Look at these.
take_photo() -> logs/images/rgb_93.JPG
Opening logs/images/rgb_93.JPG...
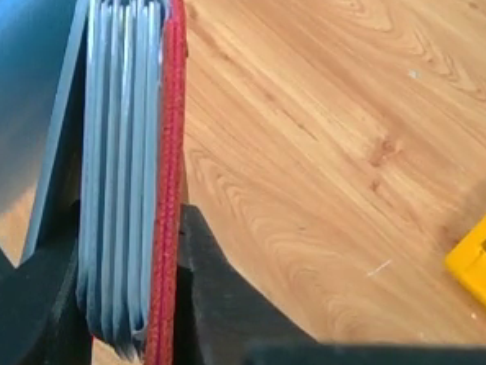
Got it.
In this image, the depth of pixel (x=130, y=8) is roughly 110 millimeters.
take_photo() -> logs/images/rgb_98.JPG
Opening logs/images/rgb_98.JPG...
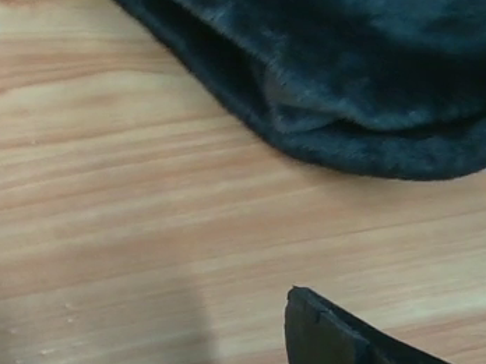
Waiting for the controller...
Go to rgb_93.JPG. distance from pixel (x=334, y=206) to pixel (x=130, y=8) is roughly 456 millimeters
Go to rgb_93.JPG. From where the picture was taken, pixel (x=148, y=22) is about 109 millimeters away.
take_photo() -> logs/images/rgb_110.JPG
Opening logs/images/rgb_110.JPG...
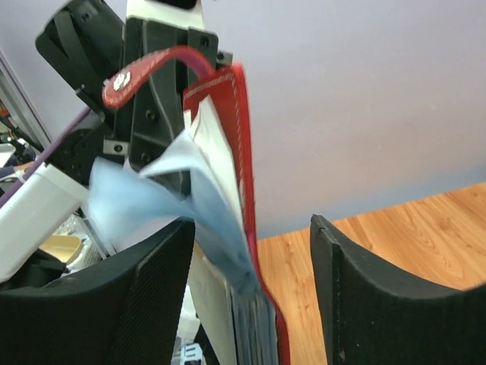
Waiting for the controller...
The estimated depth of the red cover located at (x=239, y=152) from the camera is 111 millimeters.
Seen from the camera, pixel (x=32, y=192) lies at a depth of 331 millimeters.
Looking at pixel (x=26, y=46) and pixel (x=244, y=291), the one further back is pixel (x=26, y=46).
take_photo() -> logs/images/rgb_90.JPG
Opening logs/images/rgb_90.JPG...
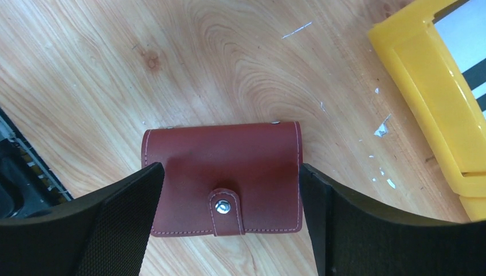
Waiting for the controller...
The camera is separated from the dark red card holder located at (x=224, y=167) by 160 millimeters.
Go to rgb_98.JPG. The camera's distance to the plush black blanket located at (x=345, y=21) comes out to 197 millimeters.
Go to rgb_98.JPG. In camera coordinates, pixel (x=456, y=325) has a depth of 229 millimeters.
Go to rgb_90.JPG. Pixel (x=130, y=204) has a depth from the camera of 105 millimeters.
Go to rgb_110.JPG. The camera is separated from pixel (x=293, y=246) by 748 millimeters.
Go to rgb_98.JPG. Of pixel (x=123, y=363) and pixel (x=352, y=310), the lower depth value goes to pixel (x=123, y=363).
